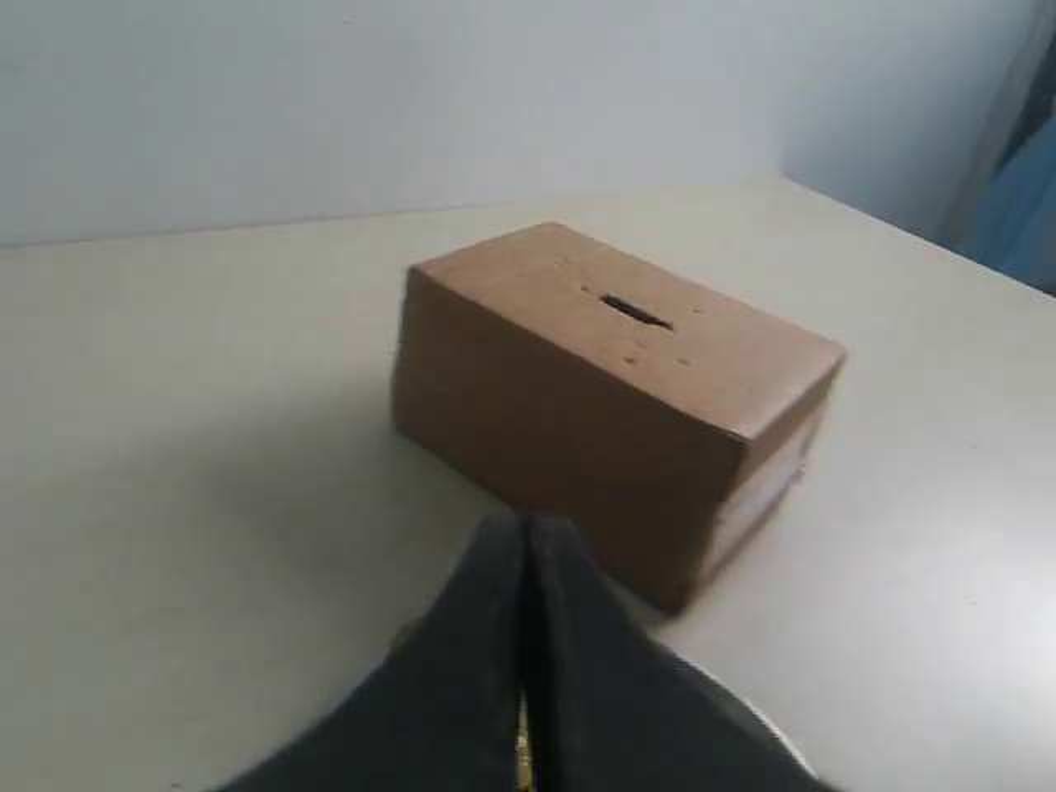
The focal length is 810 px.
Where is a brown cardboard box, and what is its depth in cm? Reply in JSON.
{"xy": [617, 396], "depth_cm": 36.2}
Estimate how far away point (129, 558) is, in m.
0.363
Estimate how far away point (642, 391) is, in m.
0.353
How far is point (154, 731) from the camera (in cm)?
29.7
